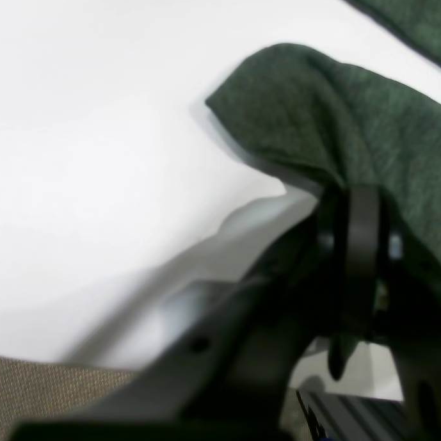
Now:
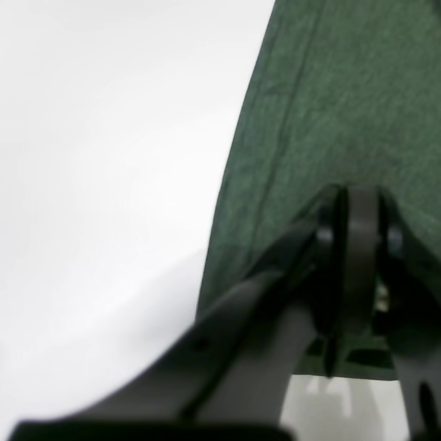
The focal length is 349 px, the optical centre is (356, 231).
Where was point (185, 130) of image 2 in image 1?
out of view
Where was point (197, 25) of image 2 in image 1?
out of view
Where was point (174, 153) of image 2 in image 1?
out of view
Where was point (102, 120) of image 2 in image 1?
out of view
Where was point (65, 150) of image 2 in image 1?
out of view
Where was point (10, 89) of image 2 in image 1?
out of view
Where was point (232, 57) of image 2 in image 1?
out of view
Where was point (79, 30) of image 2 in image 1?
out of view
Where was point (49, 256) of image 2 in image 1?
out of view
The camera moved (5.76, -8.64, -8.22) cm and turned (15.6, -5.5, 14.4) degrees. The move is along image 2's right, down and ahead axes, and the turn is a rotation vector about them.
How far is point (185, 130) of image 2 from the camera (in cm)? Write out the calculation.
In image 1: out of view, so can't triangulate
Depth by eye ≈ 19.6 cm
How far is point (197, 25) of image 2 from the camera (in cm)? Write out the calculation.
In image 1: out of view, so can't triangulate
Depth by eye ≈ 20.7 cm
